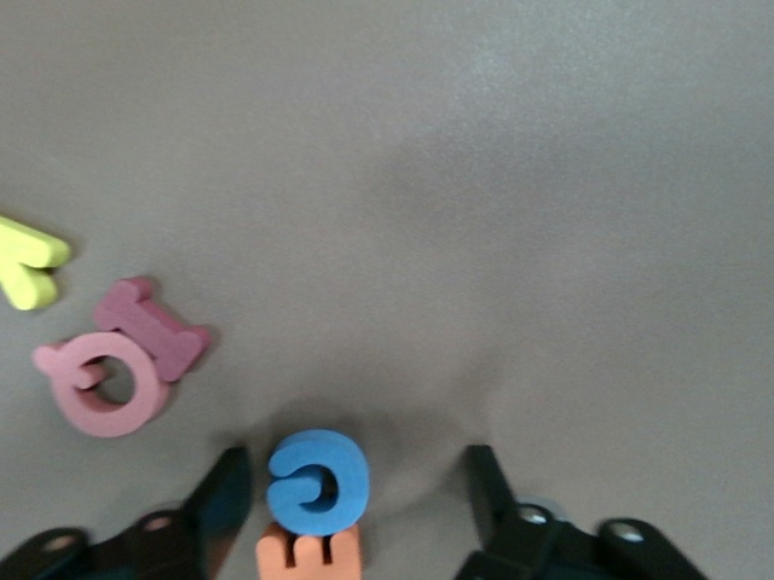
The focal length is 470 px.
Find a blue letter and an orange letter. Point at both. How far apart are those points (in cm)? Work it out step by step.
Blue letter: at (317, 480), depth ≈ 13.9 cm
Orange letter: at (307, 556), depth ≈ 13.9 cm
Gap across the image ≈ 2.3 cm
Depth gap = 13.9 - 13.9 = 0.0 cm
Total distance = √(gap across the image² + depth gap²) = √(2.3² + 0.0²) = 2.3 cm
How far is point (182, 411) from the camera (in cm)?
14.8
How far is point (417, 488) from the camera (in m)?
0.15
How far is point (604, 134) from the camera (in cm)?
13.9
